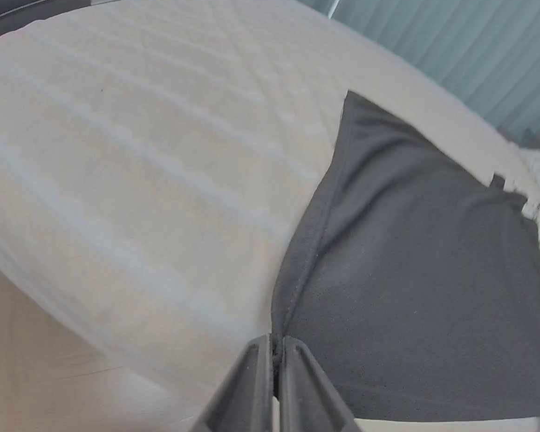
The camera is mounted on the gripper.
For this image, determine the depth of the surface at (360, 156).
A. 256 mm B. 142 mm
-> A
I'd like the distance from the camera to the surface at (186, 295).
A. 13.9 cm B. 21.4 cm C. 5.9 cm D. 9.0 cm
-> A
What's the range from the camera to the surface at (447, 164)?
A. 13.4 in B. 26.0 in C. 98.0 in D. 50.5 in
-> A
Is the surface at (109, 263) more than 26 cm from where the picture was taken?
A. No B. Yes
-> A
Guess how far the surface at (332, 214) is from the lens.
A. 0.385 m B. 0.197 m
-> B
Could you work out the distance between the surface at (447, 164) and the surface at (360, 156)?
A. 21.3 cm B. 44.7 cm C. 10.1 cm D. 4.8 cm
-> A
